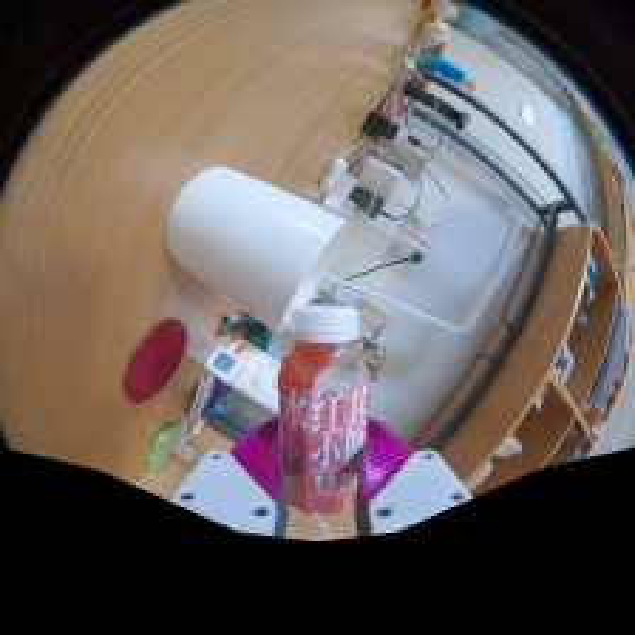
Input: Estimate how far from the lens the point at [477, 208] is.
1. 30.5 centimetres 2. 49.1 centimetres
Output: 2
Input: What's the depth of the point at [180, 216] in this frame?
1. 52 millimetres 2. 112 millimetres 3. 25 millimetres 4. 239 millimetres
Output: 2
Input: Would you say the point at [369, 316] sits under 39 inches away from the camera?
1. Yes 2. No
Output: 1
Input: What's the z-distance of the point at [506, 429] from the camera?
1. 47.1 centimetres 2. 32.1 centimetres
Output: 2
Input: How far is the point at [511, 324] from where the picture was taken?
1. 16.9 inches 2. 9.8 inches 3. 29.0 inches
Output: 1
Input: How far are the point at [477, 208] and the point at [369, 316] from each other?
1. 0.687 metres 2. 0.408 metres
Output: 2
